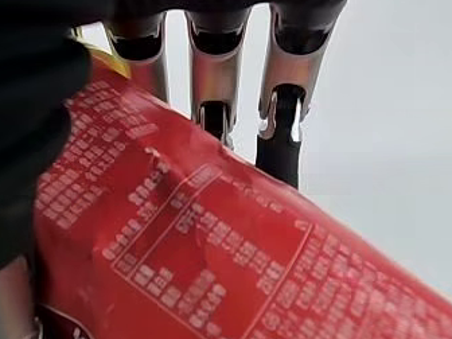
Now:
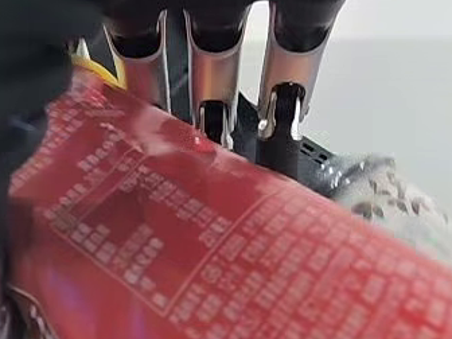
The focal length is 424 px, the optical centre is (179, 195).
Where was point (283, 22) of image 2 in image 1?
on the gripper
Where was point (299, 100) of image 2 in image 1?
on the gripper
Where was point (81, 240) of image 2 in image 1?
moved
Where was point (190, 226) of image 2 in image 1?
moved
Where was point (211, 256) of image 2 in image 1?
moved
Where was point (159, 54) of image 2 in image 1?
on the gripper
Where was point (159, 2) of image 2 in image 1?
on the gripper
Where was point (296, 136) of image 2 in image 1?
on the gripper
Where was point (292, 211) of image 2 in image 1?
moved
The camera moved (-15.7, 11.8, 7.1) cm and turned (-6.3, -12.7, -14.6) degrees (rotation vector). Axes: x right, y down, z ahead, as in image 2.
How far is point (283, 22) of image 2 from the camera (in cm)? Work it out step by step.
Same point in image 1: it moves with the camera, so can't triangulate
Depth by eye ~ 9.9 cm
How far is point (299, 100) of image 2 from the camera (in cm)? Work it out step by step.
Same point in image 1: it moves with the camera, so can't triangulate
Depth by eye ~ 13.3 cm
